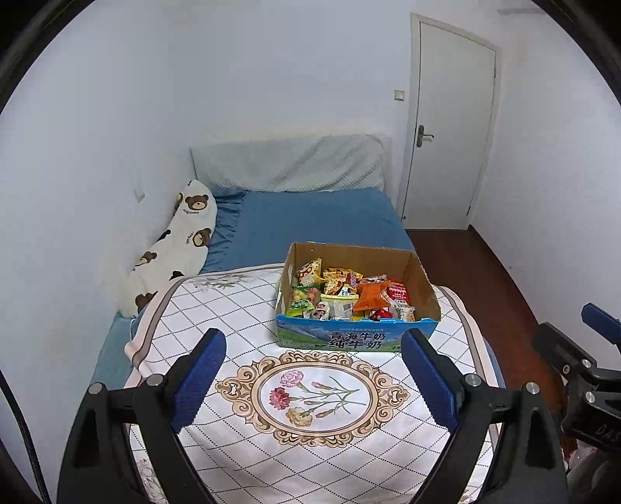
Q1. What's the distance to the cardboard box seen at (422,277) from the camera position? [mm]
A1. 554 mm

Q2. What is the depth value of the blue sheet seen at (318,221)? [mm]
A2. 1489 mm

Q3. Please identify which of the bear-print pillow seen at (175,248) and the red packet seen at (400,290) is nearest the camera.
A3. The red packet

Q4. Compared with the shut white door seen at (446,135), is the orange bag seen at (371,297) closer to the camera?
A4. Yep

Q5. Verify: the surface at (224,84) has smaller depth from the camera than the surface at (331,456).
A5. Nope

Q6. Which has the lower depth value, the flower medallion seen at (314,398) or the table seen at (233,310)?
A6. The flower medallion

Q7. Could you estimate how far the surface at (486,356) is from the camera? [mm]
A7. 452 mm

Q8. How far is the surface at (448,248) from where the picture was taken? [mm]
A8. 2002 mm

